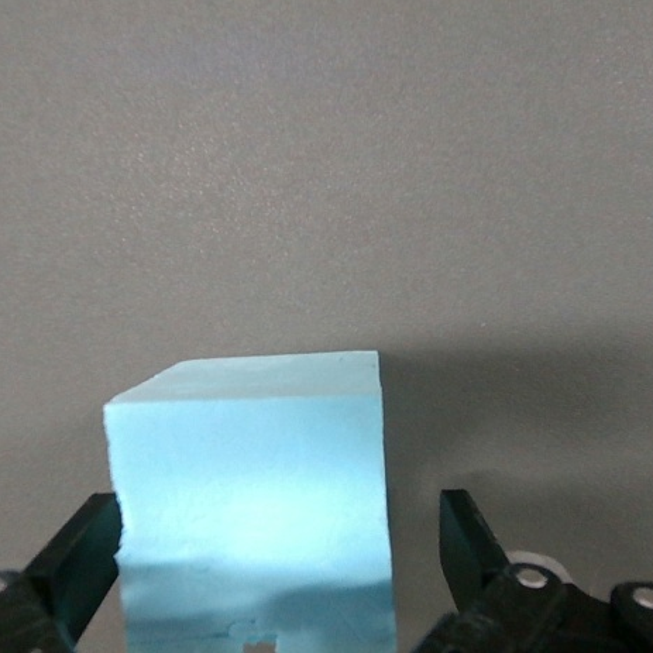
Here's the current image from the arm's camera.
Input: The sky-blue block sideways from the fingers: how far, in cm?
Output: Left: 0.4 centimeters.
Input: Does pointing the jaws straight at the sky-blue block require an upward or a downward shift in the gripper camera image?
Output: Up.
